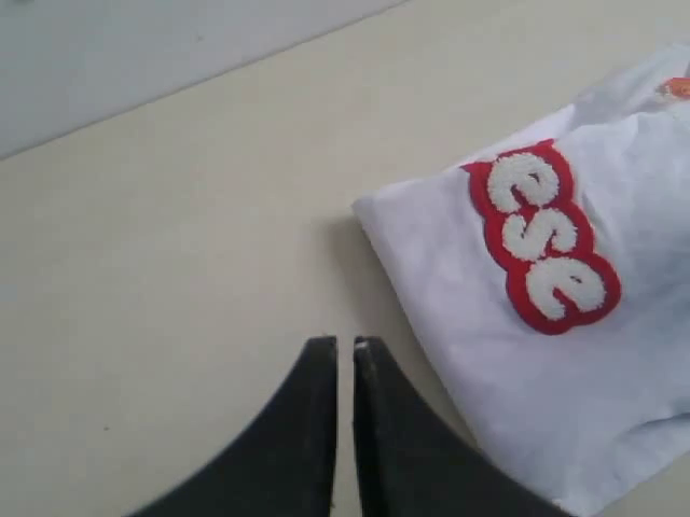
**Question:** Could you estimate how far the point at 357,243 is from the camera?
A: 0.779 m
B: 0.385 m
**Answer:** B

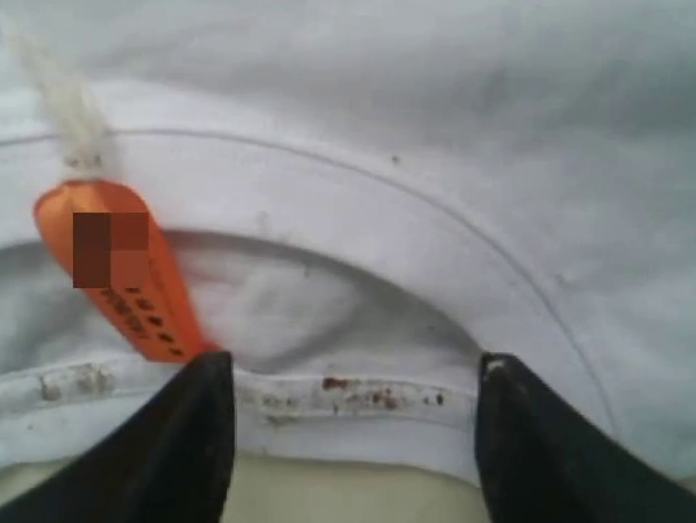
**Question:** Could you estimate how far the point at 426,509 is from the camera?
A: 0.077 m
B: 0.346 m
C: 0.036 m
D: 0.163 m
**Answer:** D

